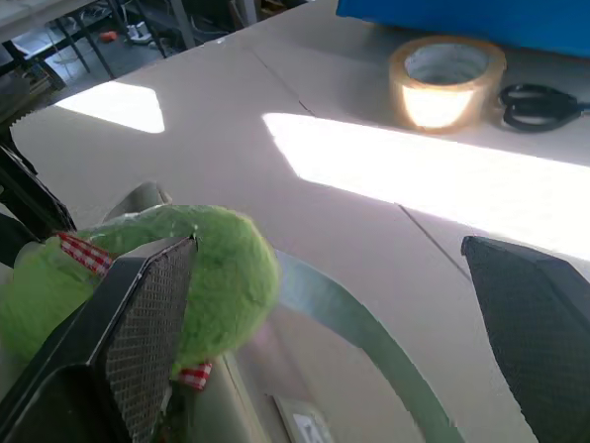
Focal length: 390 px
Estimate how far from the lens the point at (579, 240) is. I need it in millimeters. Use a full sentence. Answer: The point at (579, 240) lies at roughly 290 millimeters from the camera.
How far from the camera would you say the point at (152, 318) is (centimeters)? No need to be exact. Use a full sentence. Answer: The z-distance from the camera to the point at (152, 318) is 7 centimeters.
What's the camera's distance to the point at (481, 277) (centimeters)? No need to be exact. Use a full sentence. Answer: From the viewpoint of this photo, the point at (481, 277) is 10 centimeters away.
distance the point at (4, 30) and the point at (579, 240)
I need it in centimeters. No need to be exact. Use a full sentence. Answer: The point at (4, 30) and the point at (579, 240) are 129 centimeters apart.
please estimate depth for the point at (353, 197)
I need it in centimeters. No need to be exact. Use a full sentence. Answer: Measured from the camera, the point at (353, 197) is 36 centimeters away.
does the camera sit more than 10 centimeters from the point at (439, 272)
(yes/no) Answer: yes
